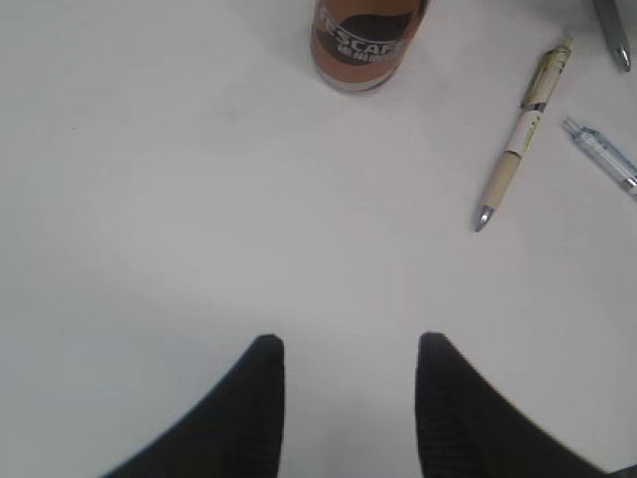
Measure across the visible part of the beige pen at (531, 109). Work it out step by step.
Actual span ≈ 14.3 cm
Endpoints: (476, 231), (562, 41)
Span in the image = √((562 − 476)² + (231 − 41)²) = 209 px
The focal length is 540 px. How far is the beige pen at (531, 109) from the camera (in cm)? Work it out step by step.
Depth = focal length × actual span / span in the image = 540 × 14.3 / 209 = 36.9 cm
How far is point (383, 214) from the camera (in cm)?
33.3
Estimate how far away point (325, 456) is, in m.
0.305
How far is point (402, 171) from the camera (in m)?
0.340
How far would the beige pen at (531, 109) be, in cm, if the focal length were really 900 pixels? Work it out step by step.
Depth = focal length × actual span / span in the image = 900 × 14.3 / 209 = 61.6 cm
